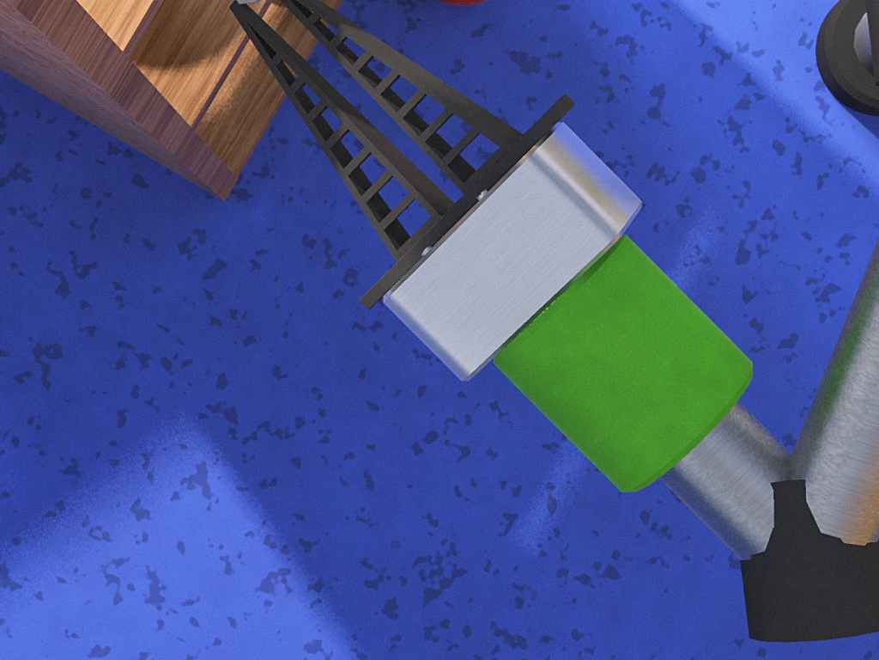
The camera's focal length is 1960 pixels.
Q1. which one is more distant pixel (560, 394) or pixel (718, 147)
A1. Pixel (718, 147)

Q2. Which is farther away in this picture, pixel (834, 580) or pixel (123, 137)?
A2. Pixel (123, 137)

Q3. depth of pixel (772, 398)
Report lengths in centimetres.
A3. 114.7 cm

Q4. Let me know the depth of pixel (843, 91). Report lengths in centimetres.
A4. 112.6 cm

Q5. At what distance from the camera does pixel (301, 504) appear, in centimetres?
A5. 114.4 cm

